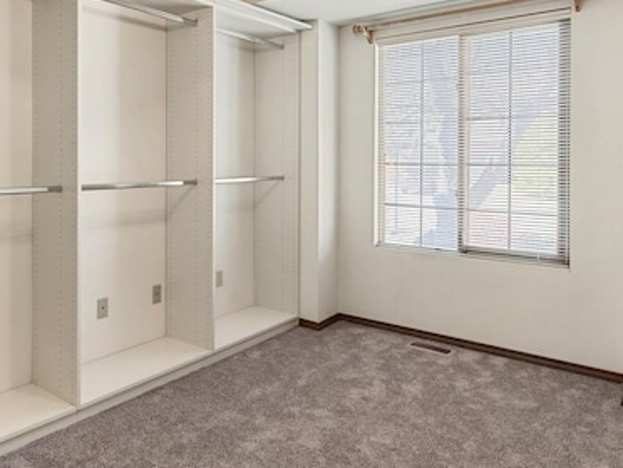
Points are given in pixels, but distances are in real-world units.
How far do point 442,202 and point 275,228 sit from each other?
121 centimetres

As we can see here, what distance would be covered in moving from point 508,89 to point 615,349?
162 cm

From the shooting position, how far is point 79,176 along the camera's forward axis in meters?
2.41

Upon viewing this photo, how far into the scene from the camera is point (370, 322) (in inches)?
169

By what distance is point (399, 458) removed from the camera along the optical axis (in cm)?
250

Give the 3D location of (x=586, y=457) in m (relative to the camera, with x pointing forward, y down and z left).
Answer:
(2.62, 0.91, -1.12)

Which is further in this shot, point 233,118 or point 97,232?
point 233,118

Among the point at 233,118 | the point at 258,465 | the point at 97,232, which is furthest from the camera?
the point at 233,118

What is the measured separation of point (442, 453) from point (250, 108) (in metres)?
2.66

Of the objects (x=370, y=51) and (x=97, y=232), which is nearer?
(x=97, y=232)

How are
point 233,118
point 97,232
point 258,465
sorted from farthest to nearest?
point 233,118 > point 97,232 > point 258,465

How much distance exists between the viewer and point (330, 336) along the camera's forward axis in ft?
13.2

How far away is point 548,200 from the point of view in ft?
11.9

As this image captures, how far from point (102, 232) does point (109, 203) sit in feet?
0.56

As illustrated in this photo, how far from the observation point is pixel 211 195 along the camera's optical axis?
323 centimetres

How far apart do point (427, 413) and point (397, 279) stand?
1343 millimetres

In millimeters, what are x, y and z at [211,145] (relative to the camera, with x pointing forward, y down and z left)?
(3205, -527, 593)

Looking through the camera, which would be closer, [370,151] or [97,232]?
[97,232]

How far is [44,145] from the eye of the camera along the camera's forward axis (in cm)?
256

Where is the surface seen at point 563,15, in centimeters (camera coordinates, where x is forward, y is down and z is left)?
(340, -130, -148)

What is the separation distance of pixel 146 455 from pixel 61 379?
0.60 metres

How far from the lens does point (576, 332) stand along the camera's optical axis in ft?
11.8

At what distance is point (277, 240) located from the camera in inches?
167
